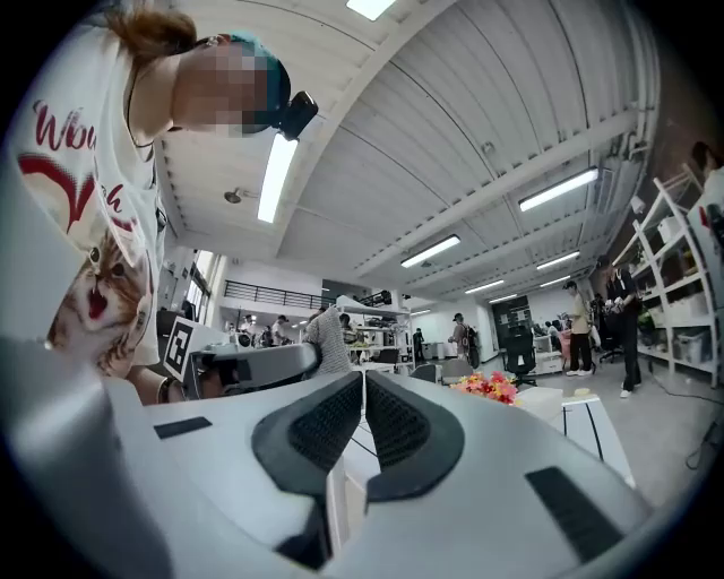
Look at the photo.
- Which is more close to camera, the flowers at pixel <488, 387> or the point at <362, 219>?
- the flowers at pixel <488, 387>
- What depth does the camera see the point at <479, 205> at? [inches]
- 77.6 inches
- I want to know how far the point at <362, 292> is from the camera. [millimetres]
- 6432 millimetres
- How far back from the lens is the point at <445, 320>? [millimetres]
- 5128 millimetres
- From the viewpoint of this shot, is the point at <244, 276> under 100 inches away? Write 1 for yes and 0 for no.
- 0
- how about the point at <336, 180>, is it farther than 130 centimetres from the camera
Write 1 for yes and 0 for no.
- 1
